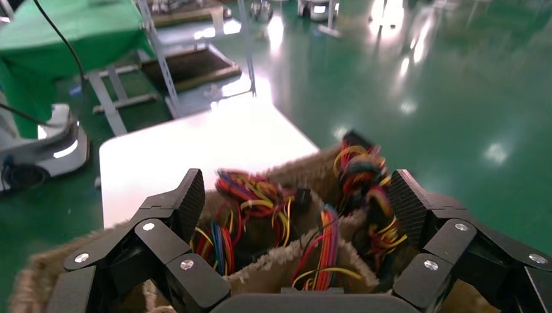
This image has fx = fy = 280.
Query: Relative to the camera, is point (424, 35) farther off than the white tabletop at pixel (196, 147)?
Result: Yes
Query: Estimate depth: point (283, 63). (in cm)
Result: 306.7 cm
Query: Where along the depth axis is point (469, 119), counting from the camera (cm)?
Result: 201.0 cm
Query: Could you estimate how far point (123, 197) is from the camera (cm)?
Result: 72.6 cm
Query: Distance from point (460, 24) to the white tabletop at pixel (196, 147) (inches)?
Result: 158.8 in
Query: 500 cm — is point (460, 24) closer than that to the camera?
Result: Yes
